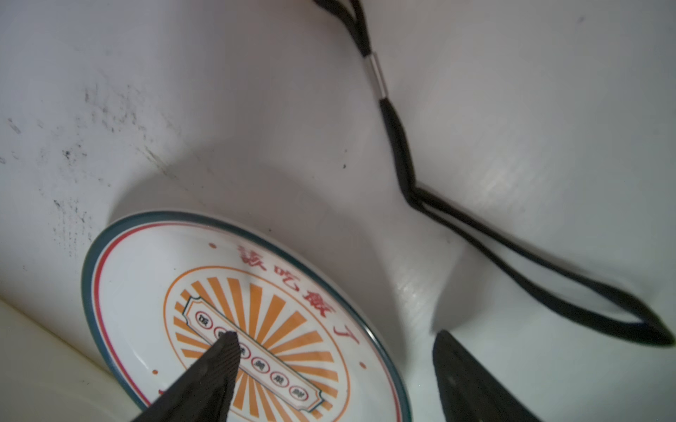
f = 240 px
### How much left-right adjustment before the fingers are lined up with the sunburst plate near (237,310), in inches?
Left: 2.0 inches

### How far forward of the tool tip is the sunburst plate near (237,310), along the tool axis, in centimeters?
2.3 centimeters

